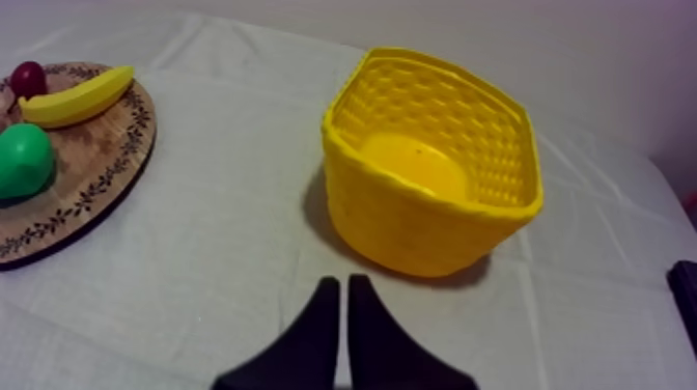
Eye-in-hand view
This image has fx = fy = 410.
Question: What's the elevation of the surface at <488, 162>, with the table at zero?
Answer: Its height is 1.6 in.

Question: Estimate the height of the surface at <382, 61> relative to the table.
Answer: Its height is 3.7 in.

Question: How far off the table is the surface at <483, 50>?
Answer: Its height is 2.6 in.

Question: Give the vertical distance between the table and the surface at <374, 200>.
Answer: Its height is 3.0 in.

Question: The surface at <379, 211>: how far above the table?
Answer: It's 2.7 in up.

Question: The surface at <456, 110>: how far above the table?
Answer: Its height is 2.4 in.

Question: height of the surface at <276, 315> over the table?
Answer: Its height is 0.0 in.

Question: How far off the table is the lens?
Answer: It's 10.5 in up.

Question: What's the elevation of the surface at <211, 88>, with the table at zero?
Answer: It's 0.0 in up.

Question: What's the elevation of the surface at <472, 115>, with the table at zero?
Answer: Its height is 2.5 in.

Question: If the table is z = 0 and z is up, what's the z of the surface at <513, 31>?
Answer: Its height is 4.5 in.

